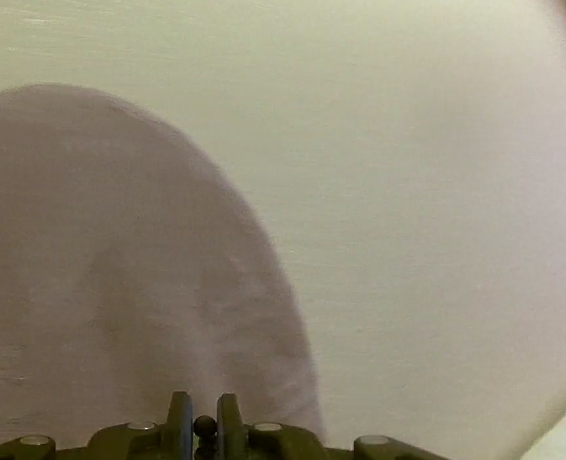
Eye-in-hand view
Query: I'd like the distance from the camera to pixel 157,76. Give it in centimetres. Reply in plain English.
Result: Close to 43.9 cm.
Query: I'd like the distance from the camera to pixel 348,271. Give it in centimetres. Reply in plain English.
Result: Close to 56.4 cm.
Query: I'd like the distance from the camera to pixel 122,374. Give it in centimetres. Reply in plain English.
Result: Close to 34.0 cm.
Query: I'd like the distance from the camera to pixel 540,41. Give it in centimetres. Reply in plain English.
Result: Close to 118.0 cm.
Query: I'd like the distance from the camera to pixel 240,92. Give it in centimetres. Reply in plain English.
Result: Close to 49.9 cm.
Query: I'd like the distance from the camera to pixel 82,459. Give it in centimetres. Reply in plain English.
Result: Close to 7.8 cm.
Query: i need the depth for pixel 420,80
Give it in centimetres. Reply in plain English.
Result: Close to 71.3 cm.
